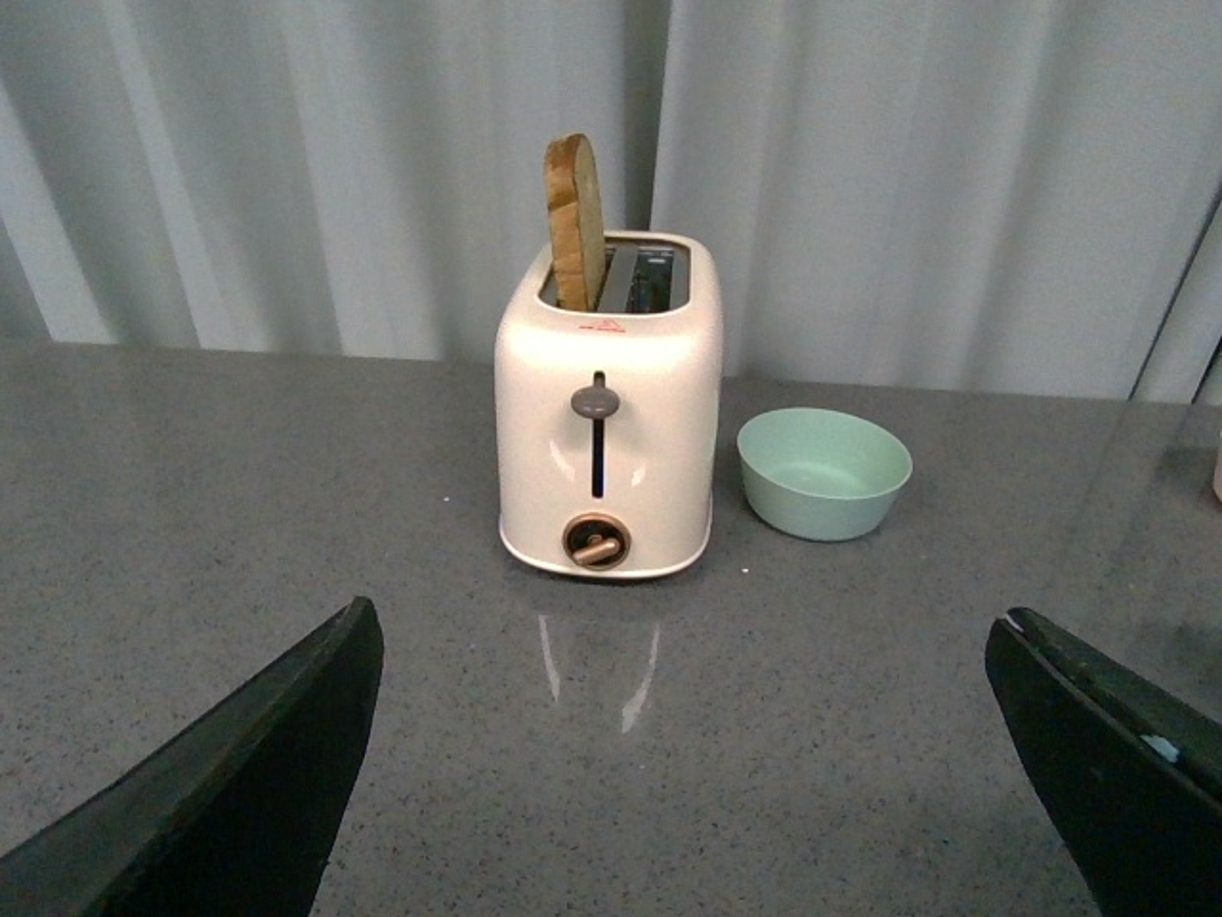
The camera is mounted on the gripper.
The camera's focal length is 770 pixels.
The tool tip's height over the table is 23.7 centimetres.
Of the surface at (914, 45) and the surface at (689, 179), the surface at (914, 45) is higher.
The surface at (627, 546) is 4.6 centimetres above the table.
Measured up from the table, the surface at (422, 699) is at 0.0 centimetres.
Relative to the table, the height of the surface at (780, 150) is 21.2 centimetres.
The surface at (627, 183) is 18.4 centimetres above the table.
